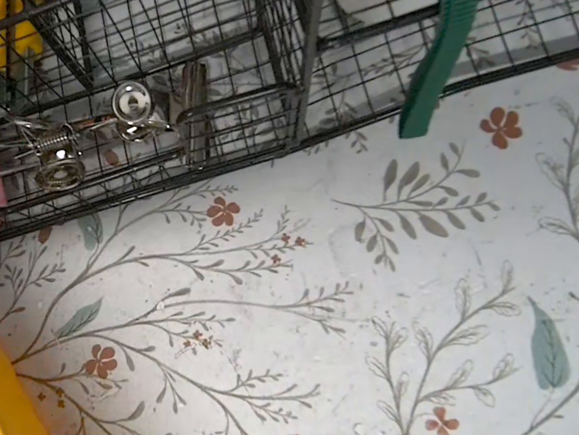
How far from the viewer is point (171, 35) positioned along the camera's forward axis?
289 millimetres

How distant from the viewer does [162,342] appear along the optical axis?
0.848ft

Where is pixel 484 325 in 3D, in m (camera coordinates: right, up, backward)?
(0.081, -0.046, -0.265)

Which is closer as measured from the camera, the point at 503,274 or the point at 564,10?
the point at 503,274

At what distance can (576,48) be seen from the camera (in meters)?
0.28

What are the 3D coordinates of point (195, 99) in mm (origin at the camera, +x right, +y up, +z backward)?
(-49, 55, -272)

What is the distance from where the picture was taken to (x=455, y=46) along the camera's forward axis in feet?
0.65

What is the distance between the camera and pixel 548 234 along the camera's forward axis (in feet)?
0.90

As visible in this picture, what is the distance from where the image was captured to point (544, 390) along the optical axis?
260 millimetres

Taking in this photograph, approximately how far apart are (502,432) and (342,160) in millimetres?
131

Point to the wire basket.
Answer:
(245, 31)

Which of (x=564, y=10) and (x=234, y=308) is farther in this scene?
(x=564, y=10)

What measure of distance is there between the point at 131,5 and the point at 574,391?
27.2cm

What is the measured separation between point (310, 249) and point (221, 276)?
0.145 feet

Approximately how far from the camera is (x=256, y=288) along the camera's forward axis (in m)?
0.27

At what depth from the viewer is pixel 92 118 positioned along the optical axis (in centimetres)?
26.6

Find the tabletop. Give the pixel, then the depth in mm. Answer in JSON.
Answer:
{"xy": [495, 366], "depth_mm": 262}

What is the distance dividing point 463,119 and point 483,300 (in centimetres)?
7.9

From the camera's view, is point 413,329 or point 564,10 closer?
point 413,329
